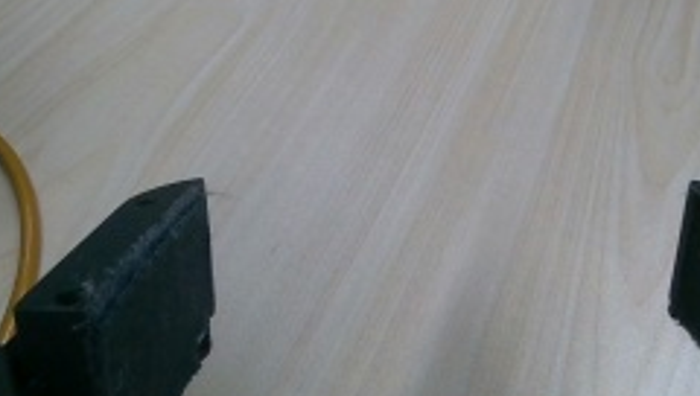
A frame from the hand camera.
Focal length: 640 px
point (x=91, y=315) vs point (x=616, y=216), which is further away
point (x=616, y=216)

At what distance from the camera does point (x=377, y=167) appear (inches)? Digits only.
8.1

How far is point (x=121, y=48) from me, looking through this camera (inches)? Digits only.
9.3

For this image, determine the depth of point (x=214, y=152). I need it in inches. Digits only.
8.2

Give the depth of point (x=65, y=13) relative to the camera. I need it in inches. Digits only.
9.8

Please report the distance between the lens and point (x=511, y=208). I need it in inches. Digits only.
7.7

So how far is point (x=377, y=167) from point (x=616, y=216) (inches)? Digits only.
3.0

